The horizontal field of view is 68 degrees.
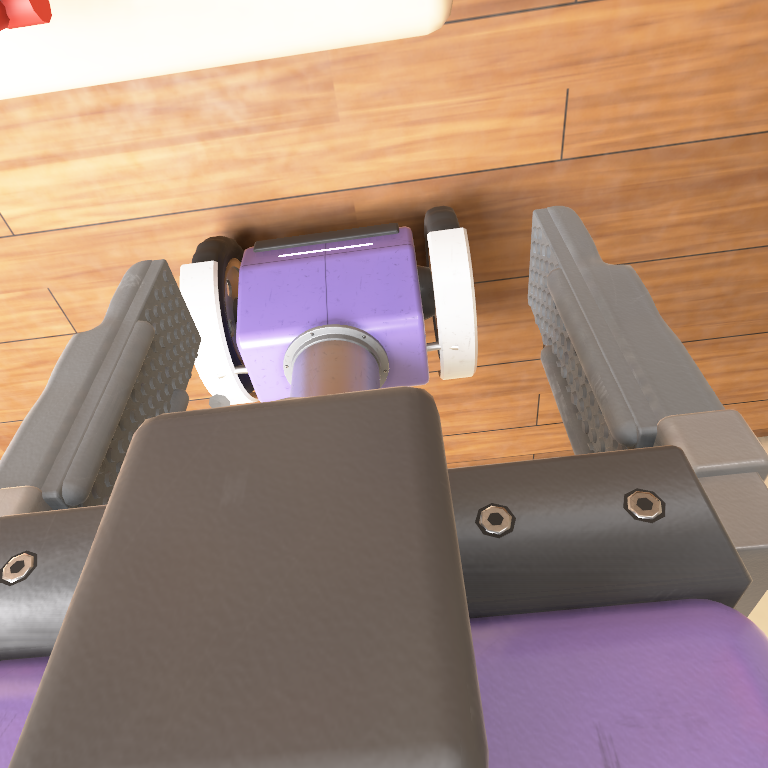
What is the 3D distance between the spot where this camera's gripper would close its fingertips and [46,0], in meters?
0.219

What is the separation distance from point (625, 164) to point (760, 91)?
0.871ft

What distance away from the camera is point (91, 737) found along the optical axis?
0.037 metres

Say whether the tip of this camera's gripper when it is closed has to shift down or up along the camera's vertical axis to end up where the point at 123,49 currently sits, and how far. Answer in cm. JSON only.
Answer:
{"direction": "up", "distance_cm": 19.0}

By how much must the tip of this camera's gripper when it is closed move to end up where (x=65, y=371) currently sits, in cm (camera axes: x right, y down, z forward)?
(-5.8, 2.6, -3.8)

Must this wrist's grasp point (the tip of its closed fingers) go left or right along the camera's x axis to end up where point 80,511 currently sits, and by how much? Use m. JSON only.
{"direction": "left", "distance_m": 0.034}

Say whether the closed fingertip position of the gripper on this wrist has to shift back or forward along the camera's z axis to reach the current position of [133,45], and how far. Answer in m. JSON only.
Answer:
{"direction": "forward", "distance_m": 0.215}

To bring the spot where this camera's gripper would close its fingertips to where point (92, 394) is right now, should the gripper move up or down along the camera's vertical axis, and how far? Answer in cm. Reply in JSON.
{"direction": "down", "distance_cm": 3.1}

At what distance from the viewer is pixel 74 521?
0.077 m

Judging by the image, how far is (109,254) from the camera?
1298 mm

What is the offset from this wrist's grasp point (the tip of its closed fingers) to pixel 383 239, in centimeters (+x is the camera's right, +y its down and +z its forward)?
(0.7, -25.2, 94.9)

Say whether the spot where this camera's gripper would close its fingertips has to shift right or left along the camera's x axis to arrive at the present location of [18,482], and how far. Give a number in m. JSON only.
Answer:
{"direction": "left", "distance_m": 0.054}

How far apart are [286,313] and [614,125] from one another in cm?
76.0

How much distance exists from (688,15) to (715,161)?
309 millimetres

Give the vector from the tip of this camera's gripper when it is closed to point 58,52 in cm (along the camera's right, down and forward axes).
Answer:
(-20.5, -18.8, 21.6)

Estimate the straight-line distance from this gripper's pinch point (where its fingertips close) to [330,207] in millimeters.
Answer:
1147

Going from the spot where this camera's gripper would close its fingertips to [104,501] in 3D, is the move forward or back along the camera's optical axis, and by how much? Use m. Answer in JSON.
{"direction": "back", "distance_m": 0.048}

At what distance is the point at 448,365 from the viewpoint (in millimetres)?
1102

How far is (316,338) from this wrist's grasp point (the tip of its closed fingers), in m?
0.857

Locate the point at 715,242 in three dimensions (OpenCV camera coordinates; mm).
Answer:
(782, -334, 1339)
